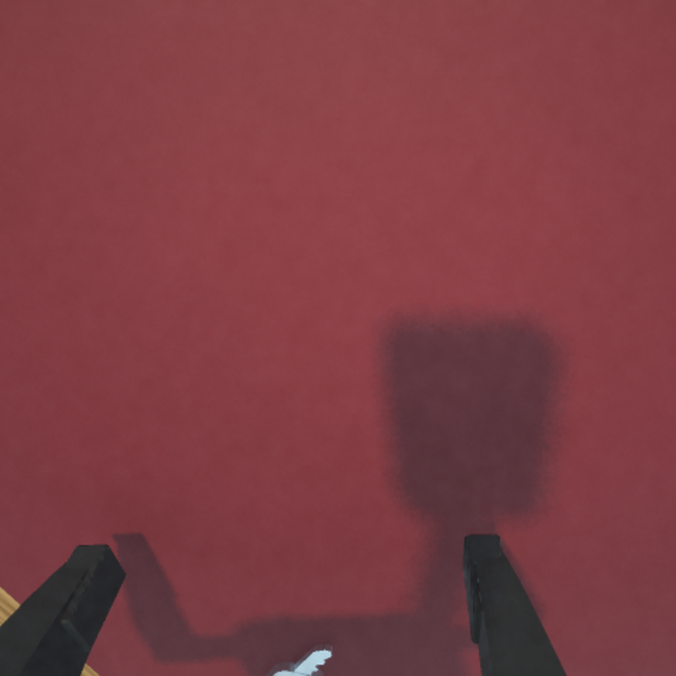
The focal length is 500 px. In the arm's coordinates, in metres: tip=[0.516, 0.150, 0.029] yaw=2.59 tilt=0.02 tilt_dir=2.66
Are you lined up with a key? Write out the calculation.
Key: pixel (304, 664)
Where the gripper would land: (296, 516)
Error right in the picture ≈ -0.009 m
Error up in the picture ≈ -0.079 m
Picture right, in the arm's axes = (cos(yaw), sin(yaw)) = (cos(2.59), sin(2.59)) = (-0.852, 0.524)
Picture up, in the arm's axes = (-sin(yaw), cos(yaw)) = (-0.524, -0.852)
Move = error right × picture right + error up × picture up = -0.009 × (-0.852, 0.524) + (-0.079) × (-0.524, -0.852) = (0.049, 0.063) m
Goal = tip + move = (0.516, 0.150) + (0.049, 0.063) = (0.565, 0.213) m
Length of the move = √(0.049² + 0.063²) = 0.080 m
Lined up (within 0.02 m)? 0.080 ≥ 0.02, so no
